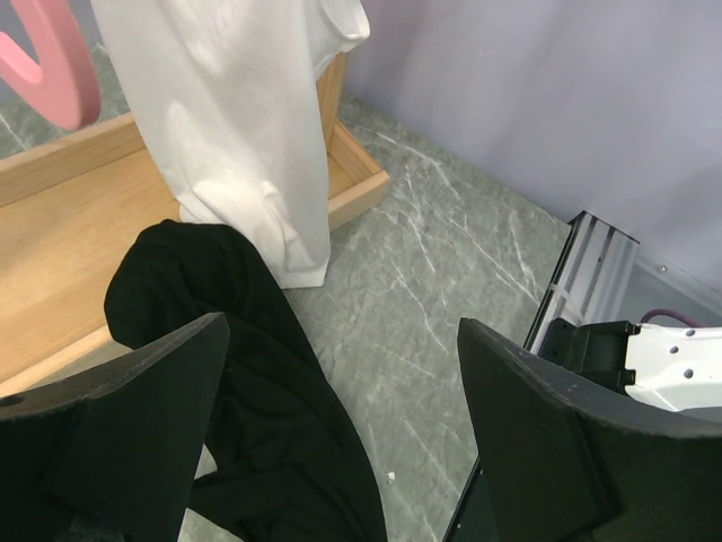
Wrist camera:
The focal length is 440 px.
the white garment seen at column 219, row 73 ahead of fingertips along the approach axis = 28 centimeters.
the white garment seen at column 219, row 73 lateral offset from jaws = Left 11 centimeters.
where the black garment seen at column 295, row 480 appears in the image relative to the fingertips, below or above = Below.
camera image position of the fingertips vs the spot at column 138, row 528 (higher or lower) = Higher.
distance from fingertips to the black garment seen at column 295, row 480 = 30 centimeters.
